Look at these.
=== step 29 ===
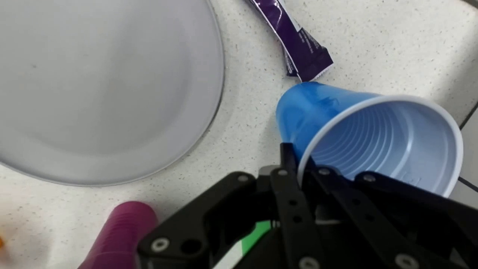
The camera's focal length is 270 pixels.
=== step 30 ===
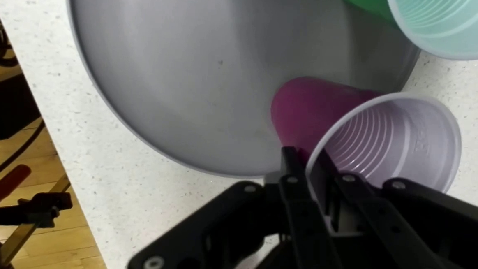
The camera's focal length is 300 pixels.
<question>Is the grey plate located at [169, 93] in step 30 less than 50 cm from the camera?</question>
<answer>yes</answer>
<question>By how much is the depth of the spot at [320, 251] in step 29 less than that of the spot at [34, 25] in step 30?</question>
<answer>14.8 cm</answer>
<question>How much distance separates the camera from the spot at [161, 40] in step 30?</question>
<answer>roughly 23.0 cm</answer>
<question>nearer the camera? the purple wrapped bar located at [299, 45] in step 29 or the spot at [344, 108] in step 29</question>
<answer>the spot at [344, 108] in step 29</answer>
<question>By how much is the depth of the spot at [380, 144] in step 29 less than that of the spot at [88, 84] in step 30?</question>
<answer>5.0 cm</answer>
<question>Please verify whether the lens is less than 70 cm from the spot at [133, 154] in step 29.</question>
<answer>yes</answer>
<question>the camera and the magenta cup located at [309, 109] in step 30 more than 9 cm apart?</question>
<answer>yes</answer>
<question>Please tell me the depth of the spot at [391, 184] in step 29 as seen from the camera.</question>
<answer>roughly 11.5 cm</answer>
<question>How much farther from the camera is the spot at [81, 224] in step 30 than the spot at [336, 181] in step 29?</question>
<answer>122.4 cm</answer>
